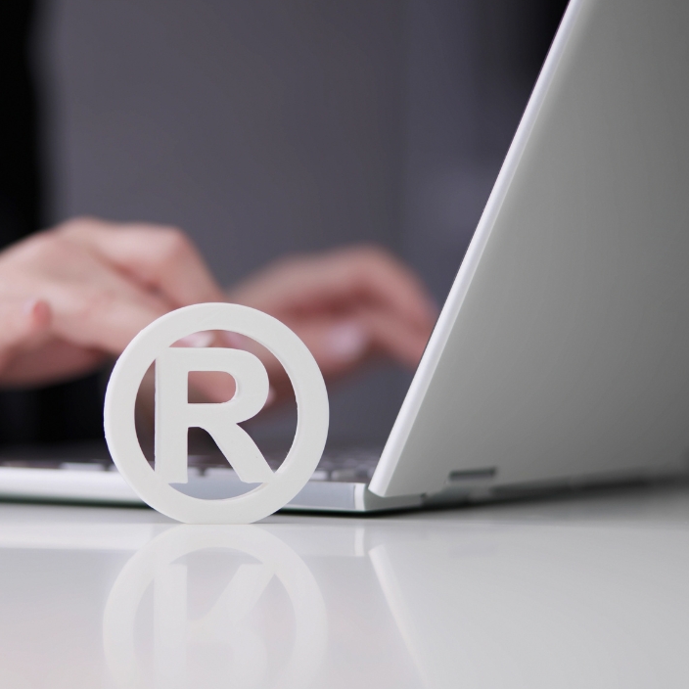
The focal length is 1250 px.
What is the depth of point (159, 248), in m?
0.541
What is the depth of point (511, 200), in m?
0.396
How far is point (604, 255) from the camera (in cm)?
43.9
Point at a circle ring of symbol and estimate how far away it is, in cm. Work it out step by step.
Position in the image: (303, 425)
Edges: (106, 396), (327, 432)
Span in the image = √((327 - 106)² + (432 - 396)²) = 224 px
Physical span ≈ 7.5 cm
Distance = focal length · physical span / span in the image = 1250 · 7.5 / 224 = 41.9 cm
